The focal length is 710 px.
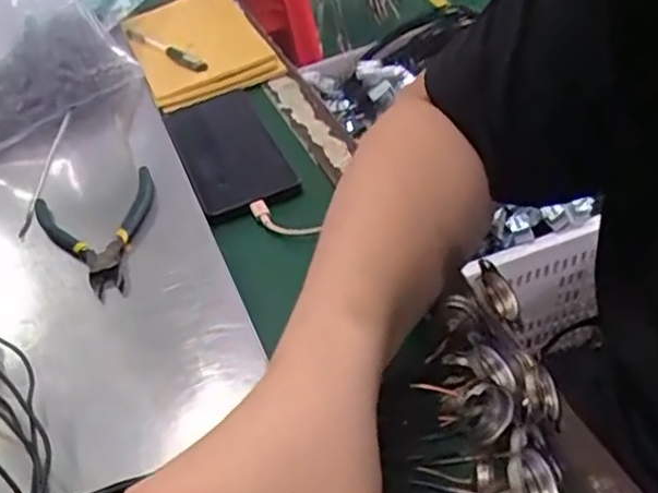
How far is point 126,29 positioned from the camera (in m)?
0.780

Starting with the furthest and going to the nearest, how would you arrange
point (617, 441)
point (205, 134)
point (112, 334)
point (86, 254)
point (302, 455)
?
point (205, 134)
point (86, 254)
point (112, 334)
point (617, 441)
point (302, 455)

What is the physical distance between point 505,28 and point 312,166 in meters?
0.245

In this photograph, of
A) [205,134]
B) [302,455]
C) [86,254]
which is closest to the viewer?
[302,455]

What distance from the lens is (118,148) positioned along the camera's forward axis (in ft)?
2.467

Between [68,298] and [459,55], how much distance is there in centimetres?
28.9

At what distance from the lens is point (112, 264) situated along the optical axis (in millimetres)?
476

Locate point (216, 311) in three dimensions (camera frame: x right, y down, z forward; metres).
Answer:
(-0.070, 0.041, 0.444)

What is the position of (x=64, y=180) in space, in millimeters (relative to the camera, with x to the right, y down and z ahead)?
(-267, -67, 710)

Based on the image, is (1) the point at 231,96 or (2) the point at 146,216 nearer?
(2) the point at 146,216

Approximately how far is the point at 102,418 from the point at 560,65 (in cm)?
31.3

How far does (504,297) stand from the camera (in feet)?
1.112

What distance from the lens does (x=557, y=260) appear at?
1163 mm

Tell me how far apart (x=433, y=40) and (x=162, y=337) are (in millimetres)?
1417

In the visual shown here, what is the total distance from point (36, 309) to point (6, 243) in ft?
0.299

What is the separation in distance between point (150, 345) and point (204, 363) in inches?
1.45

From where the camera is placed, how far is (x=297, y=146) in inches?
23.90

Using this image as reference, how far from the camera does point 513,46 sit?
0.363 m

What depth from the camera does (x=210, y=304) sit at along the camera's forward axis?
448 millimetres

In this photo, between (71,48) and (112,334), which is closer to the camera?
(112,334)

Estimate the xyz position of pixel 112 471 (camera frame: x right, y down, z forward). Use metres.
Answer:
(-0.126, 0.131, 0.410)

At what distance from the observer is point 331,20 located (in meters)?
2.204

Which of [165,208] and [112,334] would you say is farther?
[165,208]
